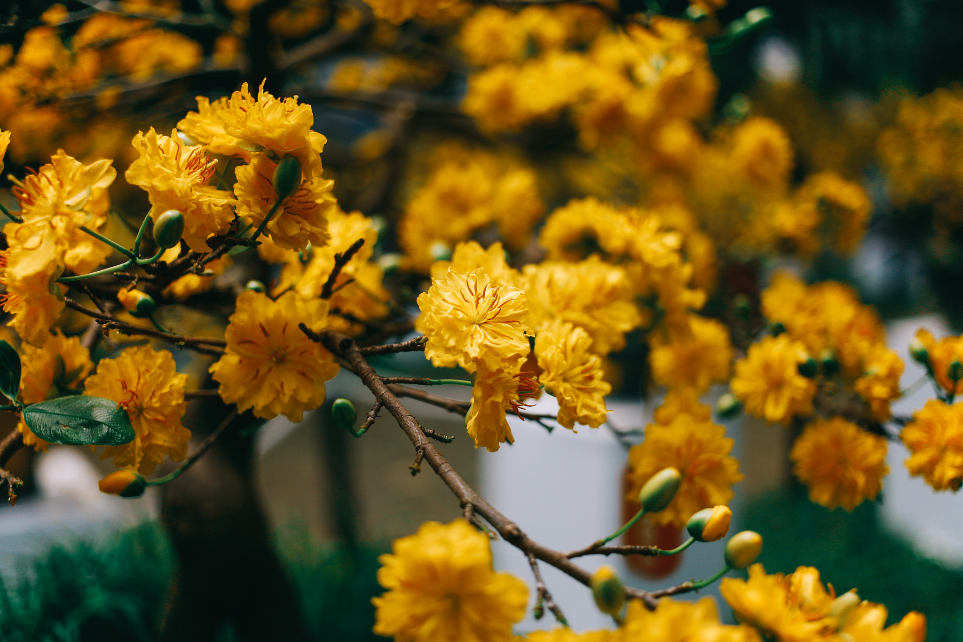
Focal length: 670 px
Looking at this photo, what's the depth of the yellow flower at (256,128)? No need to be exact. 196 millimetres
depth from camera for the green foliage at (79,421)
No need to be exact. 211 millimetres
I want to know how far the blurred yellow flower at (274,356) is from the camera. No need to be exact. 229 millimetres
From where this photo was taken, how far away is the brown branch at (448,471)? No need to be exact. 193 millimetres
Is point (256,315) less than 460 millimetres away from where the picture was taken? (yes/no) yes
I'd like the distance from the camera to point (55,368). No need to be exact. 233 millimetres
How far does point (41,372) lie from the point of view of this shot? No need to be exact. 231 millimetres
